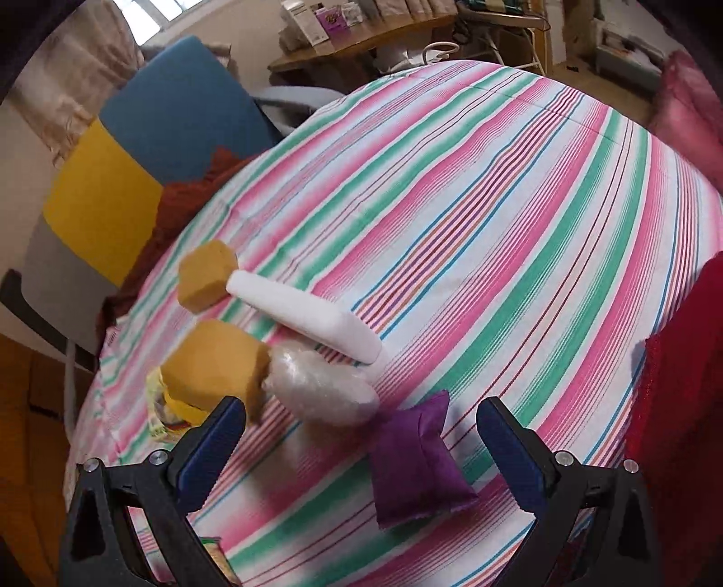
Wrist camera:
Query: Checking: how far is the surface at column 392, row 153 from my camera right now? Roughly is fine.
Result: roughly 24 centimeters
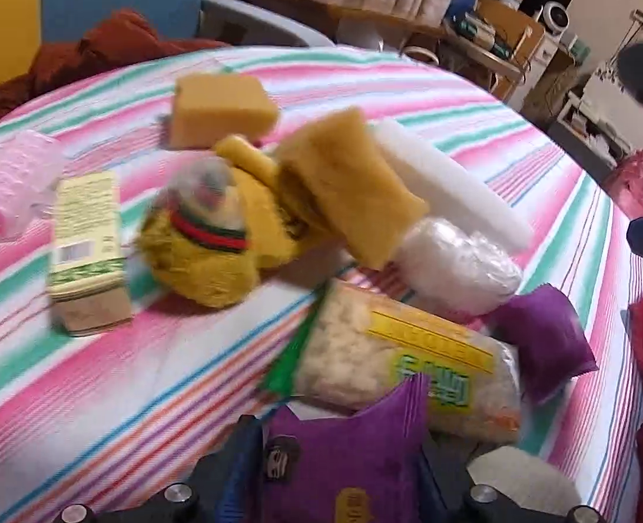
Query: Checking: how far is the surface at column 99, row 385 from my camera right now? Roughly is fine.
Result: roughly 12 centimeters
